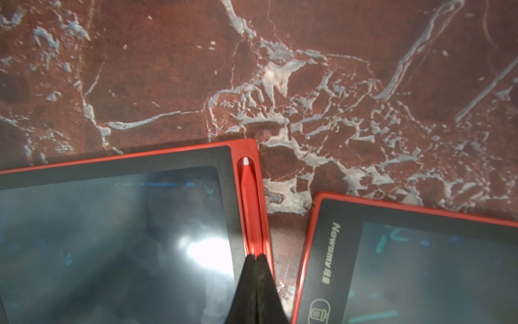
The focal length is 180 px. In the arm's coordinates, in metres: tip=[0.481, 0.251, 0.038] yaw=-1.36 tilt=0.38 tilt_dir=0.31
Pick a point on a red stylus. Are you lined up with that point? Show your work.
Red stylus: pixel (249, 201)
Where the gripper would land: (256, 247)
Error right in the picture: about -0.005 m
Error up in the picture: about 0.027 m
Picture right, in the arm's axes = (cos(yaw), sin(yaw)) = (cos(-1.36), sin(-1.36)) = (0.209, -0.978)
Picture up, in the arm's axes = (-sin(yaw), cos(yaw)) = (0.978, 0.209)
Move = error right * picture right + error up * picture up = -0.005 * (0.209, -0.978) + 0.027 * (0.978, 0.209) = (0.025, 0.011) m
New position = tip + move = (0.481, 0.251) + (0.025, 0.011) = (0.506, 0.262) m
Distance to move = sqrt(0.025^2 + 0.011^2) = 0.027 m
Lined up (within 0.02 m)? 0.027 >= 0.02, so no
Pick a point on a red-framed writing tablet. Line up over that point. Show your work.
Red-framed writing tablet: pixel (112, 238)
Where the gripper would land: (256, 247)
Error right in the picture: about -0.094 m
Error up in the picture: about 0.001 m
Picture right, in the arm's axes = (cos(yaw), sin(yaw)) = (cos(-1.36), sin(-1.36)) = (0.209, -0.978)
Picture up, in the arm's axes = (-sin(yaw), cos(yaw)) = (0.978, 0.209)
Move = error right * picture right + error up * picture up = -0.094 * (0.209, -0.978) + 0.001 * (0.978, 0.209) = (-0.019, 0.092) m
New position = tip + move = (0.481, 0.251) + (-0.019, 0.092) = (0.462, 0.343) m
Distance to move = sqrt((-0.019)^2 + 0.092^2) = 0.094 m
Lined up before the move (within 0.02 m)? 0.094 >= 0.02, so no
